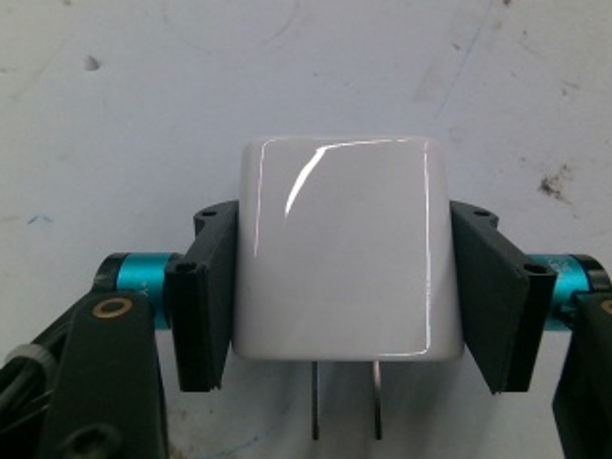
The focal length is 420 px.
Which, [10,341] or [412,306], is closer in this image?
[412,306]

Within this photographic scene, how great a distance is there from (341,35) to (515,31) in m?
0.062

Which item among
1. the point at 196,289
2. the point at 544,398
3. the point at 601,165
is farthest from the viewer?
the point at 601,165

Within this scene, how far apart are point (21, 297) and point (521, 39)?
182mm

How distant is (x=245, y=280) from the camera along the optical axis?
0.255ft

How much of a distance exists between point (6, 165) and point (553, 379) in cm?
17.1

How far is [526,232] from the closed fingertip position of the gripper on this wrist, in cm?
5.7

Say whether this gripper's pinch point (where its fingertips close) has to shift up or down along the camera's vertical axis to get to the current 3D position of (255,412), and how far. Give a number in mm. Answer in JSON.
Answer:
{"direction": "down", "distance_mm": 40}

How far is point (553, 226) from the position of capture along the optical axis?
0.122 metres

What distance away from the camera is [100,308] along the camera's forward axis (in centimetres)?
6.1

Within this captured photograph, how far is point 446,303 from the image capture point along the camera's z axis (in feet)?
0.248

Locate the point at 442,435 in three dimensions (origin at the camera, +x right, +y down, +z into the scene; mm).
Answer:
(34, 52, 104)

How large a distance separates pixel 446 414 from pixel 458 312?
0.044 meters

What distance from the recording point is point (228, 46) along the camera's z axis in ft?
0.482

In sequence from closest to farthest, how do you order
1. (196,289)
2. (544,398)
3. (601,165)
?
(196,289)
(544,398)
(601,165)

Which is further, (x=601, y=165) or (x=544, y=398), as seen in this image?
(x=601, y=165)

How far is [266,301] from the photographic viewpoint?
76mm

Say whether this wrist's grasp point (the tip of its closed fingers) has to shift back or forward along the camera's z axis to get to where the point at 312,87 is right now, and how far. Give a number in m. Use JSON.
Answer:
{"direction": "forward", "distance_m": 0.027}

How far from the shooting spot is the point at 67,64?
0.477ft

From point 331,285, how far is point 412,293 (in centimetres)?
1.5

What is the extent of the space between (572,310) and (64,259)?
0.127 meters

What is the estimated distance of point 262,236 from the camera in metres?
0.079

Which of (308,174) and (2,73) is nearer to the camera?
(308,174)

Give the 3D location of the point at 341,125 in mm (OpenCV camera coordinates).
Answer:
(11, -34, 135)

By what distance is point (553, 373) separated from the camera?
0.333ft

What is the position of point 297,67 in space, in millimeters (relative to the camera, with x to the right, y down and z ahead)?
(-3, -56, 143)

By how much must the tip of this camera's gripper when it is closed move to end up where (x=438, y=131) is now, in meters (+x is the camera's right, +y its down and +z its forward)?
(0.034, -0.039, 0.020)
